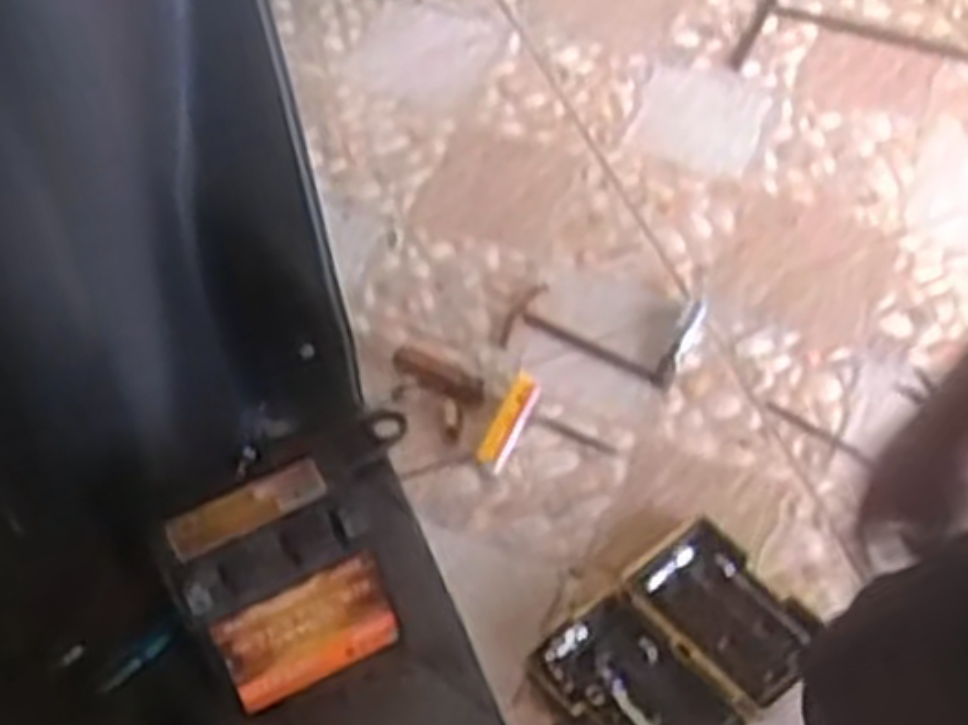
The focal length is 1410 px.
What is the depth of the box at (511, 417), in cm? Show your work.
Opposite edges: (531, 376), (483, 471)
Real size ≈ 8.8 cm
Apparent size = √((531 - 483)² + (471 - 376)²) = 106 px
Depth = focal length · real size / apparent size = 1410 · 8.8 / 106 = 117.1 cm
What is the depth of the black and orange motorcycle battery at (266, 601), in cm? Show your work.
Opposite edges: (228, 490), (322, 683)
Real size ≈ 11.7 cm
Apparent size = √((322 - 228)² + (683 - 490)²) = 215 px
Depth = focal length · real size / apparent size = 1410 · 11.7 / 215 = 76.7 cm
